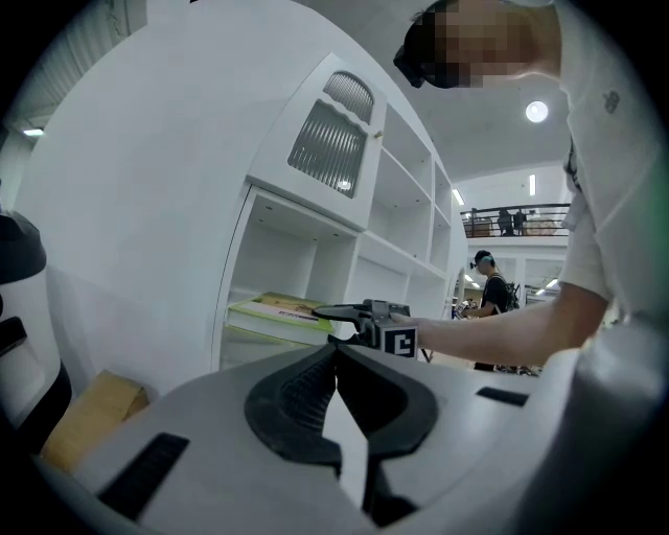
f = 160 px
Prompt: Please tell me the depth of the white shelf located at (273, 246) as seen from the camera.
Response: I'd say 20.2 inches.

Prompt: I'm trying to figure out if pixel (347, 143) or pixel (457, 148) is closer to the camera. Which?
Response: Pixel (347, 143) sits closer.

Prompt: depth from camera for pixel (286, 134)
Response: 10.8 inches from the camera.

